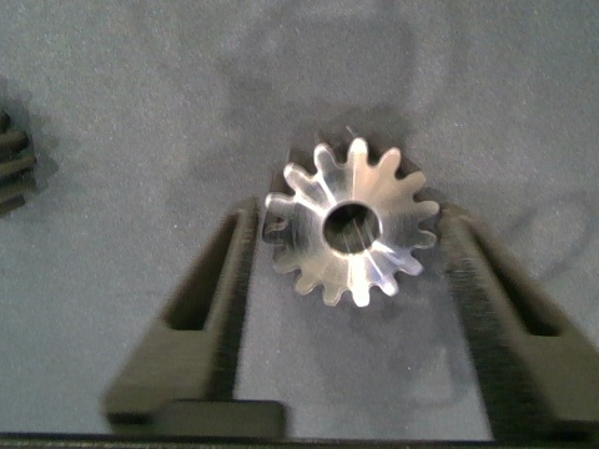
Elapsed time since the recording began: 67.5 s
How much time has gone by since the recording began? 67.5 seconds have gone by since the recording began.
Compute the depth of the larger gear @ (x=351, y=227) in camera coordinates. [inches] Roughly 5.2 in from the viewpoint.
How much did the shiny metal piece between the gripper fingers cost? Can't tell from the photo.
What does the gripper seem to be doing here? Apparently picking up or placing a gear.
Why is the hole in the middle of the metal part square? The hole in the middle is actually round, not square.
